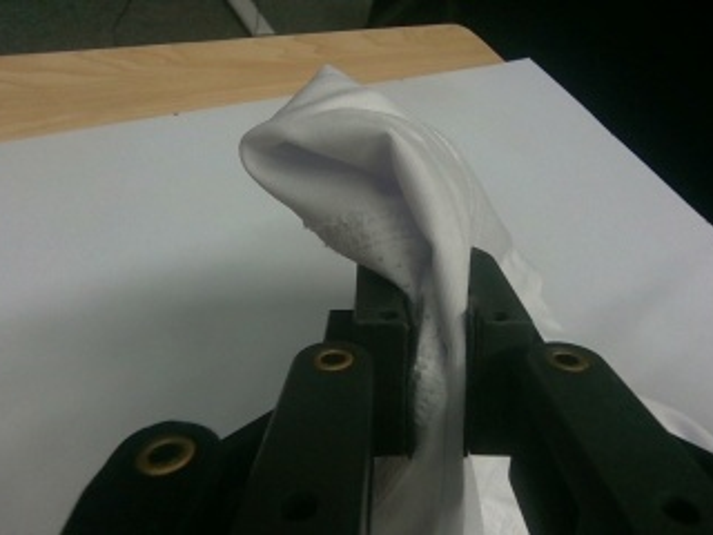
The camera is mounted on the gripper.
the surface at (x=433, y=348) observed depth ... 3.4 in
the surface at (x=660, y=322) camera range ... 13.4 in
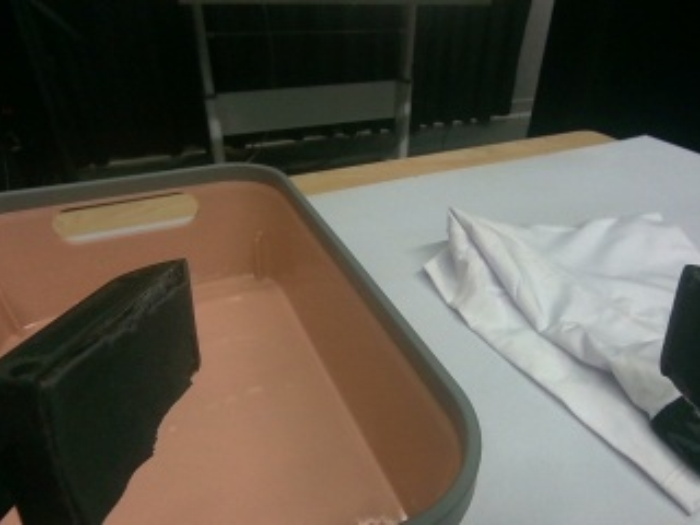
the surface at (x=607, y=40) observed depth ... 52.0 in
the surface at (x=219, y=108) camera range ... 68.7 in
